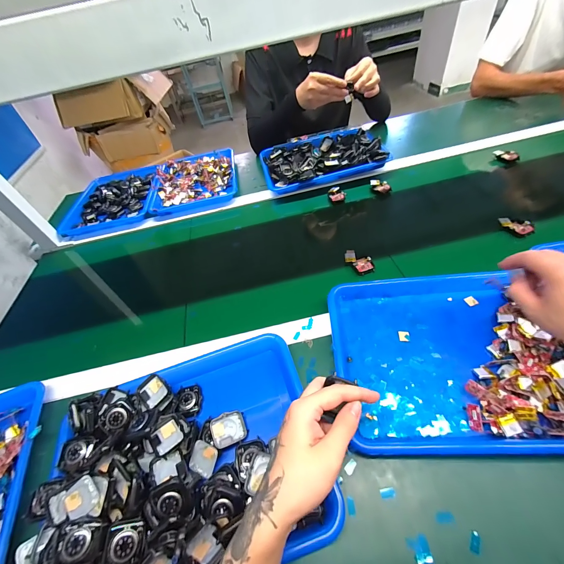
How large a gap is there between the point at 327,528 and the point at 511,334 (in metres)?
0.334

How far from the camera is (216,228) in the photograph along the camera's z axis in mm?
677

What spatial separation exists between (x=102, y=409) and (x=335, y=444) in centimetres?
32.8

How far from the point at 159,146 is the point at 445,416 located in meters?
1.971

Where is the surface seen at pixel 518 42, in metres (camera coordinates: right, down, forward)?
(0.728, -0.737, 0.843)

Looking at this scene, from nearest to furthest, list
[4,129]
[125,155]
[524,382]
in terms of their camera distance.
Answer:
[524,382]
[4,129]
[125,155]

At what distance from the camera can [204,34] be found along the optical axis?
193 millimetres

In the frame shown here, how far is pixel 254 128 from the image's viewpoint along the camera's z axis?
87.2 centimetres

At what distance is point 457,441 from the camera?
12.73 inches

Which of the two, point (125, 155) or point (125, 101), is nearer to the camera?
point (125, 101)

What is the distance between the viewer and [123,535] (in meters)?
0.281

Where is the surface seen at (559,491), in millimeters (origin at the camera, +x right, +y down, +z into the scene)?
(298, 225, 294)

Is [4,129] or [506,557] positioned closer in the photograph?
[506,557]

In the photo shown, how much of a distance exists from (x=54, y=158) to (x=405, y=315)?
2062 millimetres

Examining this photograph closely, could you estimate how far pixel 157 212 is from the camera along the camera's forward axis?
28.68 inches

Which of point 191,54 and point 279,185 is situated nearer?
point 191,54

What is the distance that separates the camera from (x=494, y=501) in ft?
0.965

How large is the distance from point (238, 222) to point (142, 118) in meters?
1.424

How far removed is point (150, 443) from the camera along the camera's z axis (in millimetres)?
335

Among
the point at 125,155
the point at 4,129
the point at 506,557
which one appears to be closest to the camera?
the point at 506,557

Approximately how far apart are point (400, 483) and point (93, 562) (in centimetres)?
32.8

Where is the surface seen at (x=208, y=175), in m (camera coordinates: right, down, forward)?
(-0.218, -0.314, 0.812)

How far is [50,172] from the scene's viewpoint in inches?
60.19
